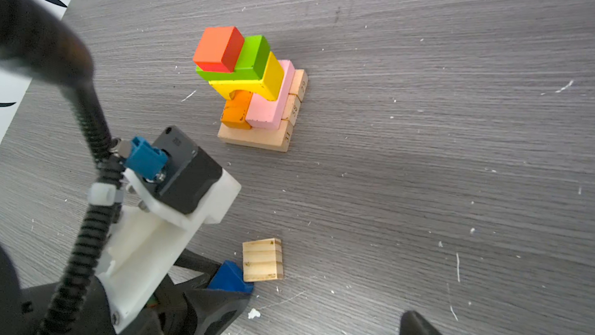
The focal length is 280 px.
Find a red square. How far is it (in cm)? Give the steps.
Position in the image: (219, 48)
Opposite edges: (200, 41), (239, 56)
Apparent size = sqrt((239 - 200)^2 + (56 - 41)^2) = 42 px
Actual size ≈ 3.4 cm
Depth = focal length * actual size / apparent size = 280 * 3.4 / 42 = 22.7 cm
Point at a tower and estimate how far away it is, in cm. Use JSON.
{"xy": [251, 87], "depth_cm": 23.5}
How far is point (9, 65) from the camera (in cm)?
7.6
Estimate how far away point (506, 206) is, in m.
0.181
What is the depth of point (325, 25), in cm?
29.0
